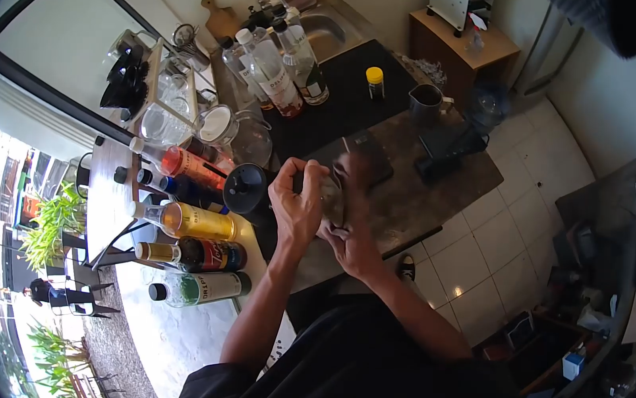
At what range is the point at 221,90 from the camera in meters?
0.780

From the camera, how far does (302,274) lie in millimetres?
571

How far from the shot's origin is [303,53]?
49.7 cm

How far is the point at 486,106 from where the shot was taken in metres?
0.972

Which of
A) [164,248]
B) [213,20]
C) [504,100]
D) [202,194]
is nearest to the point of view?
[164,248]

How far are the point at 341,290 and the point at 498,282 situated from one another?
98.1cm

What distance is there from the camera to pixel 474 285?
105.2 centimetres

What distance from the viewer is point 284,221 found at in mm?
299

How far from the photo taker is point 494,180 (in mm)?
470

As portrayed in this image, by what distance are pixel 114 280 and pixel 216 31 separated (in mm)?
2943

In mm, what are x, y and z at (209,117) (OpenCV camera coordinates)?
(-253, -186, 505)

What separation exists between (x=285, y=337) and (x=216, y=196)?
1.255ft

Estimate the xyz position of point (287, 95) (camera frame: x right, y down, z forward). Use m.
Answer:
(-0.076, -0.255, 0.560)

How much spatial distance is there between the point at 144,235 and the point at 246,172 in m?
1.455

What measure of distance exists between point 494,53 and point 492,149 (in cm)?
62.0

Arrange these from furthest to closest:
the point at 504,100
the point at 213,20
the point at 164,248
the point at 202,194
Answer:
the point at 504,100 > the point at 213,20 > the point at 202,194 > the point at 164,248

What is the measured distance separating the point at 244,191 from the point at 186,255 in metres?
0.168

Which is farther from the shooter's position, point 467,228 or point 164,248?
point 467,228

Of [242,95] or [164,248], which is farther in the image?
[242,95]

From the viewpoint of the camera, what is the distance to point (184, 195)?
480 mm

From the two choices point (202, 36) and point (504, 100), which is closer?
point (202, 36)

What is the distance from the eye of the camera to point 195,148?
60.8cm

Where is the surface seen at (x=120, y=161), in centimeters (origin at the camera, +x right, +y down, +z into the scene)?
(-118.2, -20.8, 108.6)
